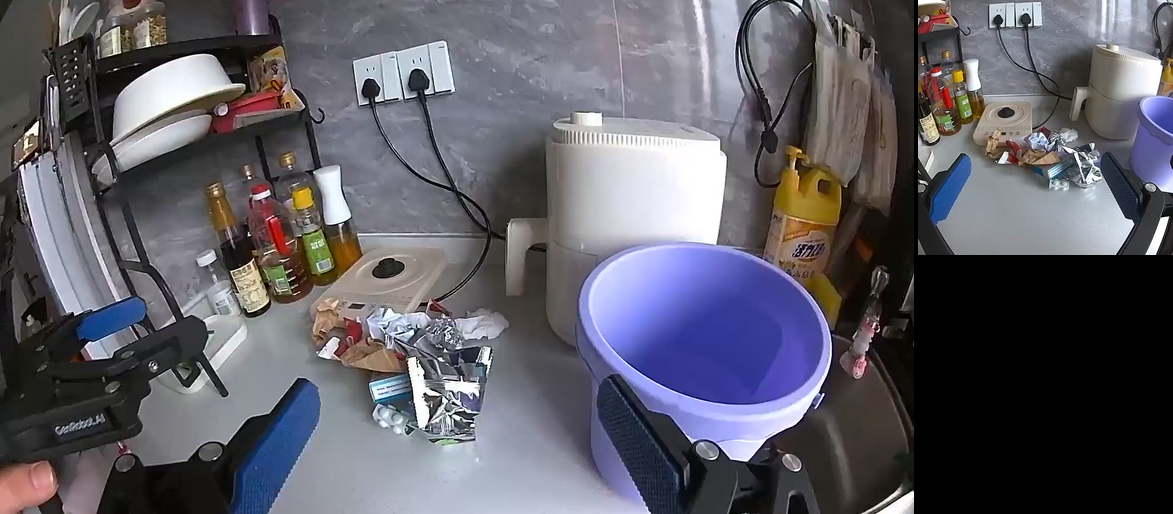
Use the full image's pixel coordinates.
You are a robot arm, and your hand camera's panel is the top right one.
Input: Find out if the cream induction plate at pixel (1005, 119) is farther than 30 centimeters from the camera
Yes or no?
Output: Yes.
Input: How far from the cream induction plate at pixel (1005, 119) is the pale counter at pixel (1009, 217)? (Unit: centimeters)
Output: 30.9
Input: Can you tell if the pale counter at pixel (1009, 217) is more than 35 centimeters away from the camera? Yes or no?
Output: No.
Input: How much distance separates the camera from the spot at (958, 65)? (Unit: centimeters)
Output: 45.4
Input: From where this photo was taken, how far away is the spot at (1065, 63)? (Unit: centimeters)
Output: 54.5
Input: Guess how far the spot at (960, 60) is from the lens. (Unit: centimeters)
Output: 47.5
